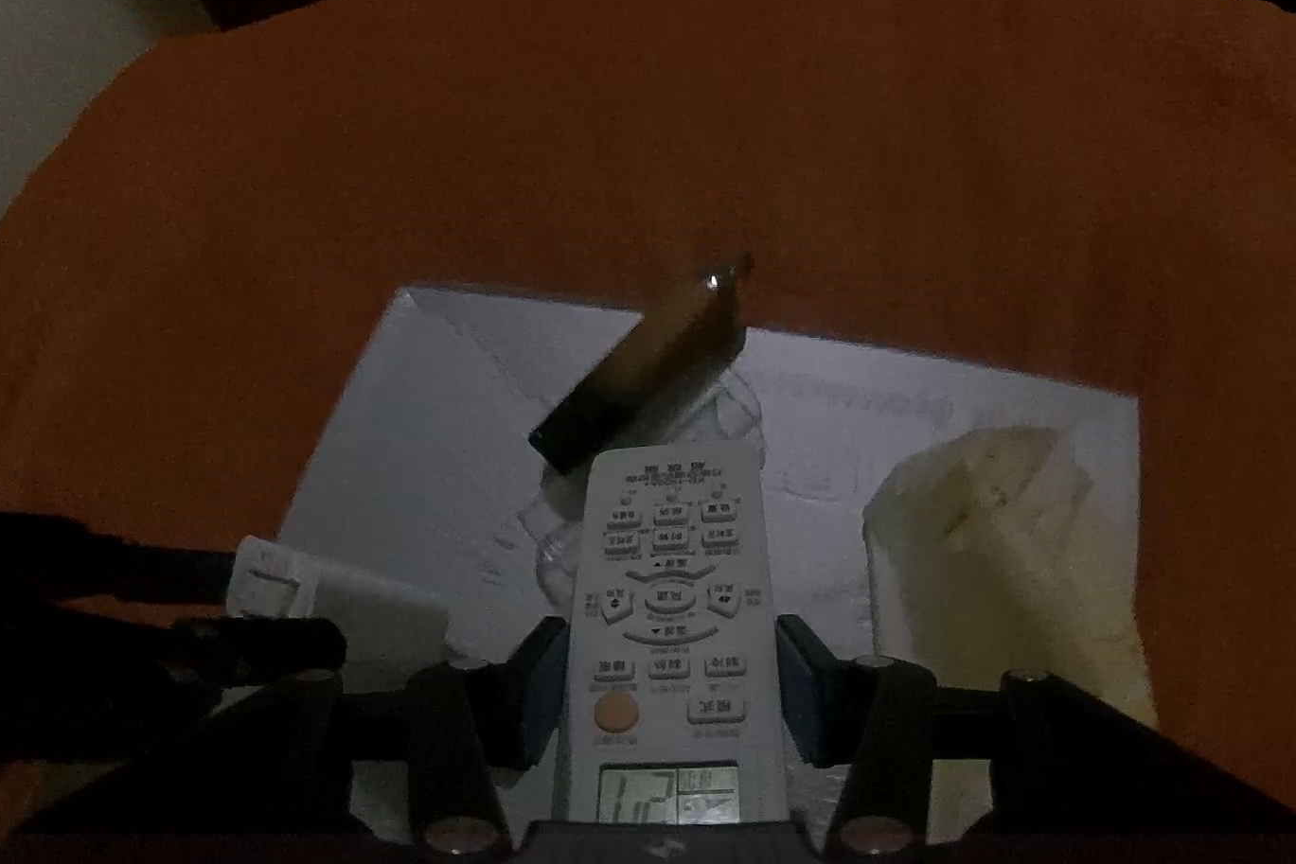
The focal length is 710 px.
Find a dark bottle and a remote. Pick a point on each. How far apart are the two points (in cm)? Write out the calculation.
Dark bottle: pixel (648, 377), depth ≈ 25.9 cm
Remote: pixel (670, 584), depth ≈ 12.8 cm
Difference in the image plane ≈ 5.8 cm
Depth difference = 25.9 - 12.8 = 13.1 cm
Distance = √(difference in the image plane² + depth difference²) = √(5.8² + 13.1²) = 14.3 cm
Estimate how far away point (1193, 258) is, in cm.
24.1
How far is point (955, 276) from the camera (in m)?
0.264
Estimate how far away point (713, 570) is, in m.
0.130
